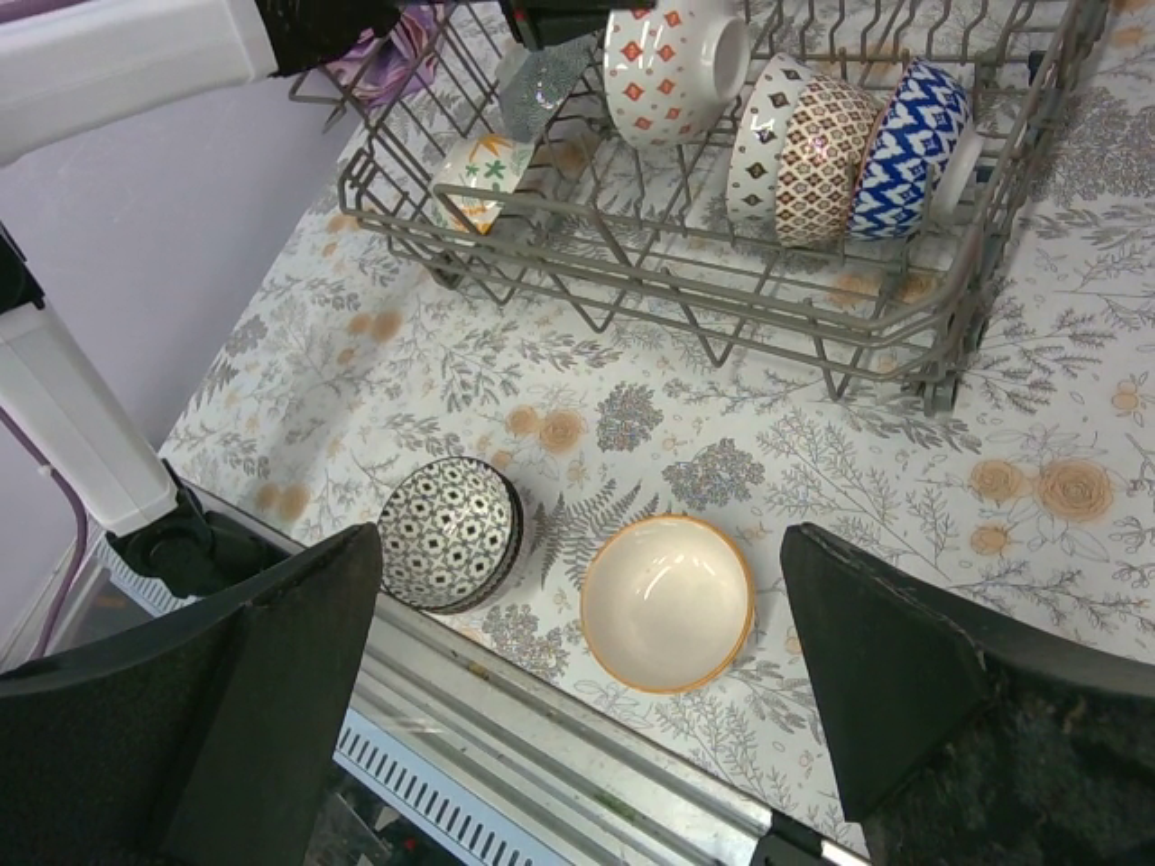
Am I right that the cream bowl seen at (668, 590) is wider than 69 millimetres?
yep

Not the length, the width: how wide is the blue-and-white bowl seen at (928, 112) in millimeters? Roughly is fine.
roughly 44 millimetres

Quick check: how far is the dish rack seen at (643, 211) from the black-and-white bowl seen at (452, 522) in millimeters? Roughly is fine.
roughly 336 millimetres

